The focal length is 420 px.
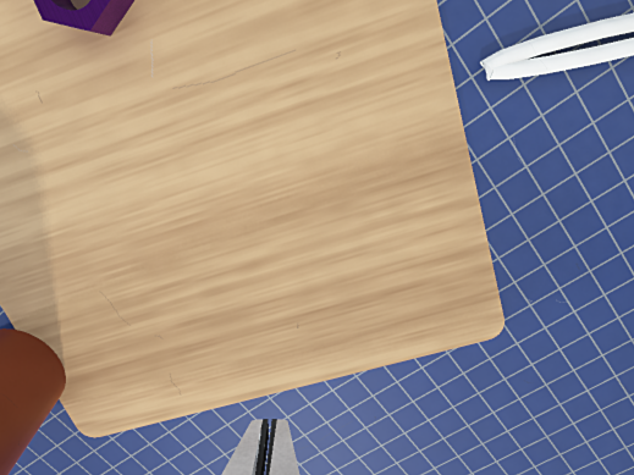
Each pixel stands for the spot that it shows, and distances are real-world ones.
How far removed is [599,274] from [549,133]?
0.252 ft

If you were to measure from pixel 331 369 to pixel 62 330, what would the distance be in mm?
148

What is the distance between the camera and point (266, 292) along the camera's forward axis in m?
0.22

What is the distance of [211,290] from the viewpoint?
0.712 feet

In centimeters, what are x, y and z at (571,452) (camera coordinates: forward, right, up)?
(24.8, 14.7, -12.4)

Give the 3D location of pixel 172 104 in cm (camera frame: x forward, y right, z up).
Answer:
(18.7, -6.5, 6.0)

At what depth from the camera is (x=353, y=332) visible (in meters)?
0.22

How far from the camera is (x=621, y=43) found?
171mm

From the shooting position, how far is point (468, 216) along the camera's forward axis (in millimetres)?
201

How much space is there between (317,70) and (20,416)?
0.689 ft

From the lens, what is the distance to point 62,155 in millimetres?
195

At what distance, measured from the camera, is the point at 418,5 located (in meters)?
0.17

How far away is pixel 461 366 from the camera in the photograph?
0.23 m

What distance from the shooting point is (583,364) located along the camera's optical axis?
0.23 meters

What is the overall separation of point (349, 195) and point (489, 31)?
9.0 centimetres

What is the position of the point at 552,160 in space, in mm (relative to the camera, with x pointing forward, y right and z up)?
(193, 107, 35)
